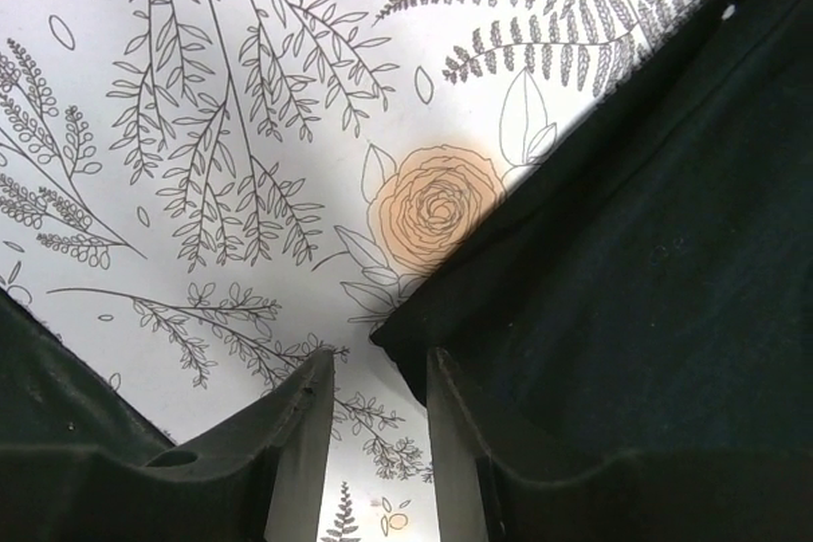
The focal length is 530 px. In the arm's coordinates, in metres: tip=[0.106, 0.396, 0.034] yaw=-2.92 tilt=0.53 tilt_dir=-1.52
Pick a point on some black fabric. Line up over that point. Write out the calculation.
Black fabric: at (623, 302)
Where the gripper would land: (374, 336)
Offset right in the picture ≈ 0.075 m
Offset up in the picture ≈ 0.012 m
Picture right, in the arm's axes = (cos(yaw), sin(yaw)) = (cos(-2.92), sin(-2.92)) = (-0.976, -0.220)
Picture up, in the arm's axes = (-sin(yaw), cos(yaw)) = (0.220, -0.976)
Move = offset right × picture right + offset up × picture up = 0.075 × (-0.976, -0.220) + 0.012 × (0.220, -0.976) = (-0.071, -0.028) m
Target = tip + move = (0.106, 0.396) + (-0.071, -0.028) = (0.035, 0.368) m
Length of the move = √((-0.071)² + (-0.028)²) = 0.076 m
Lined up before moving (within 0.02 m)? 0.076 ≥ 0.02, so no
